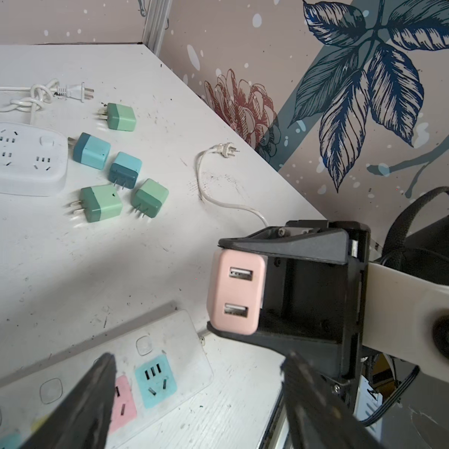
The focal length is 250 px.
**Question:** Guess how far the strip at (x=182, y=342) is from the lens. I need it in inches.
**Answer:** 10.9

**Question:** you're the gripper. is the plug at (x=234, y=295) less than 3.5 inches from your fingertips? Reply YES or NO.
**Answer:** YES

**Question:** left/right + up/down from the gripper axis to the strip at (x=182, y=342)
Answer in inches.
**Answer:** 0.6 to the left, 5.9 down

